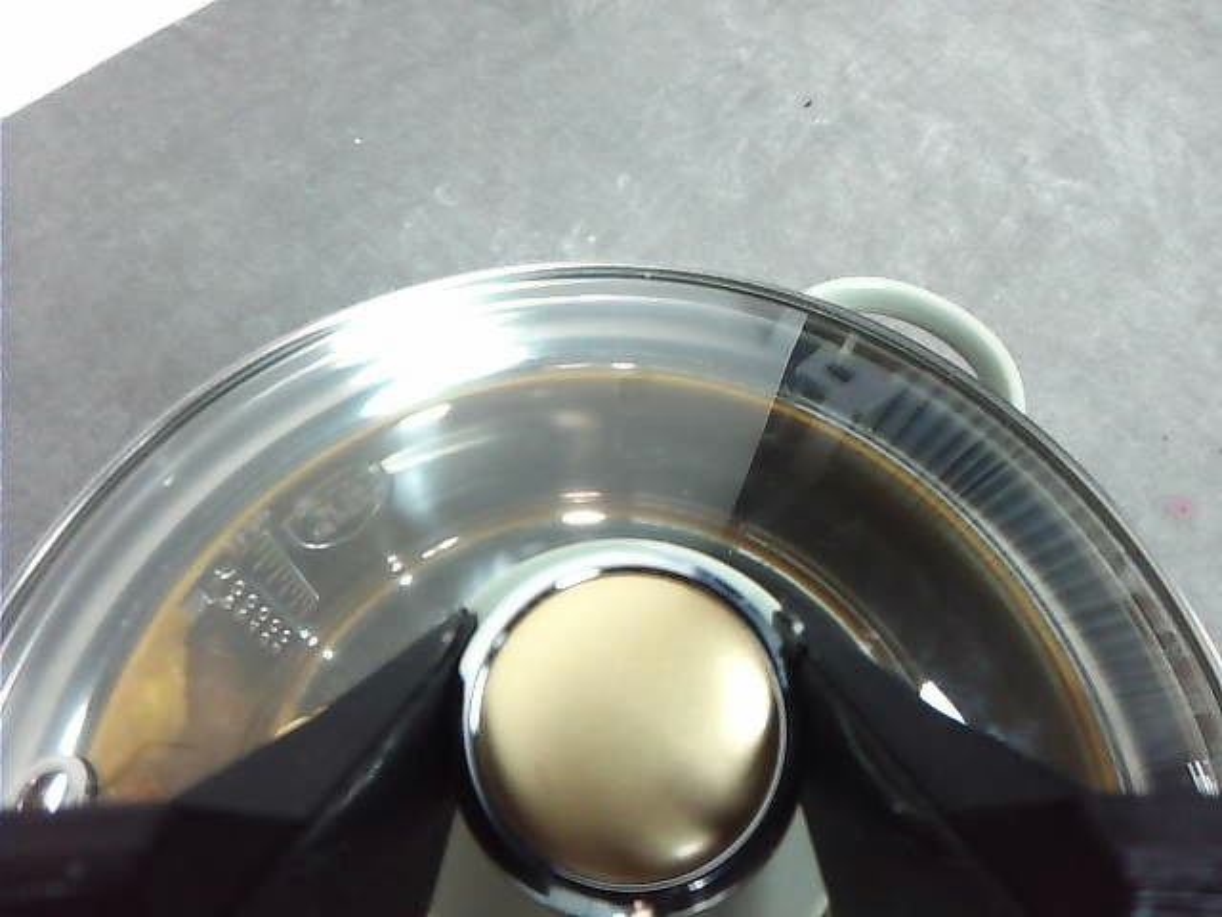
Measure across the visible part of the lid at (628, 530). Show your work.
True size ≈ 22.0 cm
Opposite edges: (51, 538), (1122, 525)
Size in pixels = sqrt((1122 - 51)^2 + (538 - 525)^2) = 1071 px
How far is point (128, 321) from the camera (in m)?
0.369
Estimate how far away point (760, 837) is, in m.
0.100
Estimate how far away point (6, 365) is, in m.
0.359
